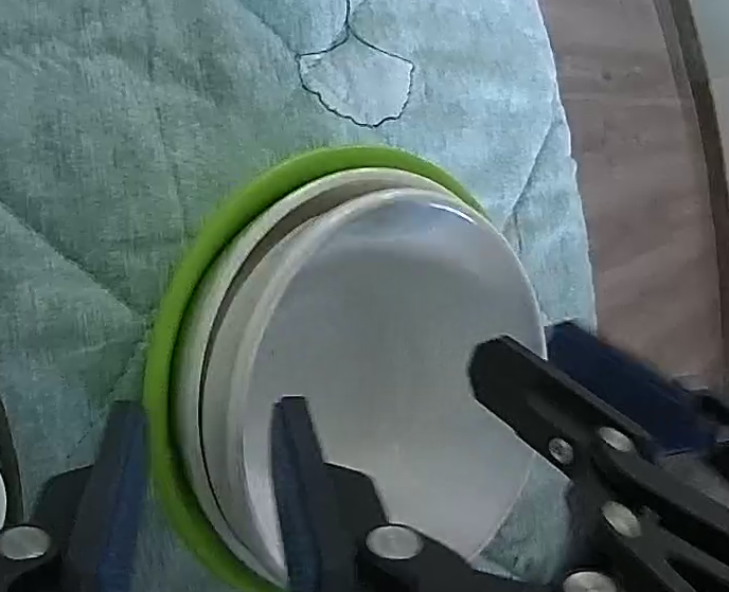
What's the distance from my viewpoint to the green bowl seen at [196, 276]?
13.3 centimeters.
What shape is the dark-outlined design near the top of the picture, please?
It is shaped like a fan, much like a ginkgo leaf.
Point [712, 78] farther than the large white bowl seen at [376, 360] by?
139.9 centimeters.
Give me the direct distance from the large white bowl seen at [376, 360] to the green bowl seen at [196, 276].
6.5 centimeters.
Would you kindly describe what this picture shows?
The picture shows pale dishes stacked on a green-rimmed one on a blue-green quilted cloth, with black gripper fingers in the foreground and a brown floor at the right.
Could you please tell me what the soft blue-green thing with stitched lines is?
It appears to be a quilted cloth.
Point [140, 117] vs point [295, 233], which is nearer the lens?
Point [295, 233].
